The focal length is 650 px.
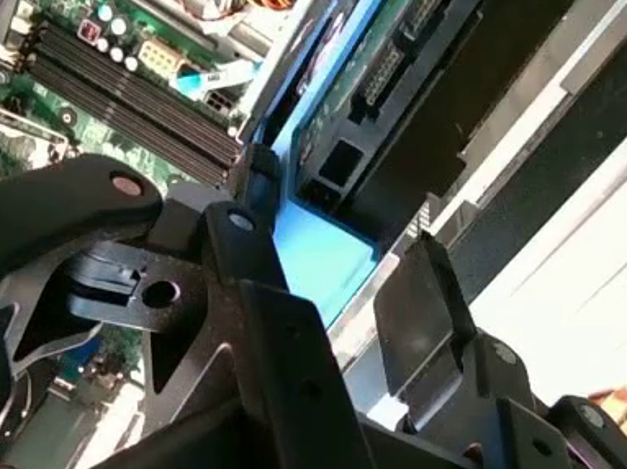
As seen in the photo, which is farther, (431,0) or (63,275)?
(431,0)

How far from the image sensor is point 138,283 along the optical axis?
10.7 centimetres

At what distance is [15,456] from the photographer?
370 millimetres

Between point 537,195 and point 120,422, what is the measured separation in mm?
345

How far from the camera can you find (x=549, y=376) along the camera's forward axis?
43.8 cm

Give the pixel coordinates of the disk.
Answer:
[423, 20]

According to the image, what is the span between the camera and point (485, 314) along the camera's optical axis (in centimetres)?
42.5

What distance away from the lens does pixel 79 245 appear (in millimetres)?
94

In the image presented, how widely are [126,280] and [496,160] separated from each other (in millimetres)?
138

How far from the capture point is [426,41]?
0.135 meters

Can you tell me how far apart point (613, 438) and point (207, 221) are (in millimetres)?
82

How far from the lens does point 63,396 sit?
0.428 metres

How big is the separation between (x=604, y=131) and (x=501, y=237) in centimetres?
4.4

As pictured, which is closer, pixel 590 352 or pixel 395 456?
pixel 395 456

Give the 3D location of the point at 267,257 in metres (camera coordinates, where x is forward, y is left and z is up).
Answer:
(0.109, 0.008, -0.004)

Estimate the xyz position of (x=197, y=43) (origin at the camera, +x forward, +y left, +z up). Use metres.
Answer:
(0.361, 0.064, 0.105)

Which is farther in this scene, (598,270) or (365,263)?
(598,270)

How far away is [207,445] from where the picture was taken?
72mm
